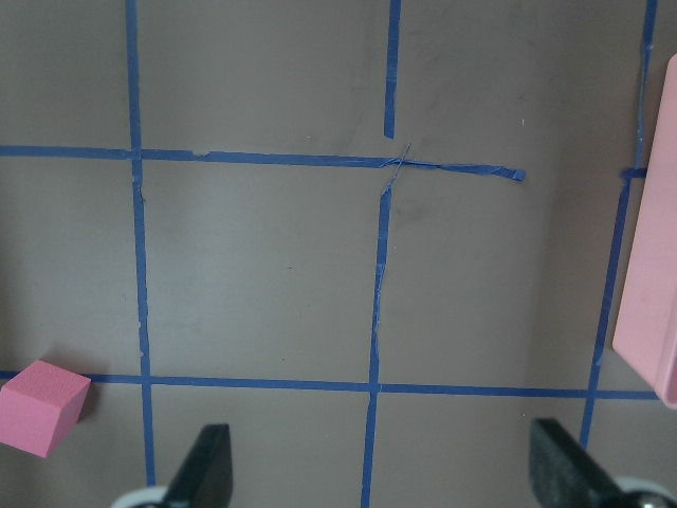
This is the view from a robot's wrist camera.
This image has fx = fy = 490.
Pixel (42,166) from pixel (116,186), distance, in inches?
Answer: 2.8 inches
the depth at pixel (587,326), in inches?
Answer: 20.0 inches
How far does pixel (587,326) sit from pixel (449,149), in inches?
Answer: 9.3 inches
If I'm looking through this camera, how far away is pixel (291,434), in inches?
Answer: 20.9 inches
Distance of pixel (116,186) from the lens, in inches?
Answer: 18.7 inches
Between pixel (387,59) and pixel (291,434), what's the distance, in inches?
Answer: 15.5 inches
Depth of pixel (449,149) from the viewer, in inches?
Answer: 18.5 inches
